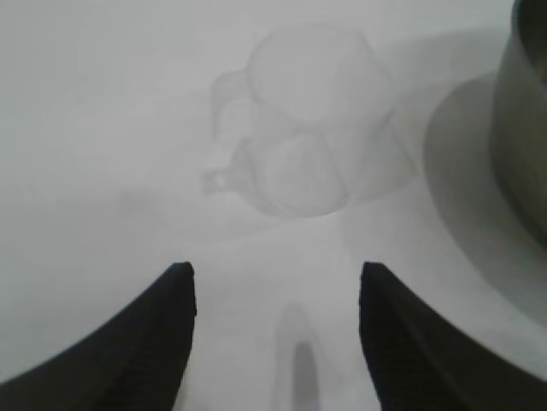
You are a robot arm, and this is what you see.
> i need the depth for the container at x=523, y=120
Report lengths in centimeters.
19.0 cm, roughly.
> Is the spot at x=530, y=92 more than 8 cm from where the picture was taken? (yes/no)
yes
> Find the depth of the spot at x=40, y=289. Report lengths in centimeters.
Somewhere near 20.6 cm.
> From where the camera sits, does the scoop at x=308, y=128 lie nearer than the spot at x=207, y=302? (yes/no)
no
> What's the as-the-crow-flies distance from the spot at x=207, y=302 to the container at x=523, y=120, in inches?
It comes to 6.4 in.
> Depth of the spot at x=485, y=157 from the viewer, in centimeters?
I'd estimate 27.1 cm.
